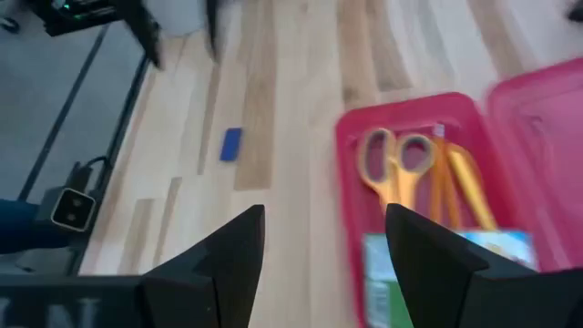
<question>Tell me the distance between the camera and pixel 404,84.
1. 114 cm
2. 64 cm
3. 36 cm
4. 21 cm</question>
<answer>3</answer>
<question>Tell me the distance between the camera and pixel 30,50.
1. 251 cm
2. 481 cm
3. 68 cm
4. 131 cm</question>
<answer>1</answer>
<question>Tell me the distance between the camera and pixel 159,129.
1. 43 cm
2. 90 cm</question>
<answer>1</answer>
<question>Tell me the distance between the camera and pixel 49,56.
1. 113 cm
2. 238 cm</question>
<answer>2</answer>
<question>Tell me the distance between the camera and pixel 184,72.
1. 87 cm
2. 48 cm</question>
<answer>2</answer>
<question>Tell me the distance between the camera and pixel 547,78.
1. 46 cm
2. 76 cm
3. 17 cm
4. 28 cm</question>
<answer>4</answer>
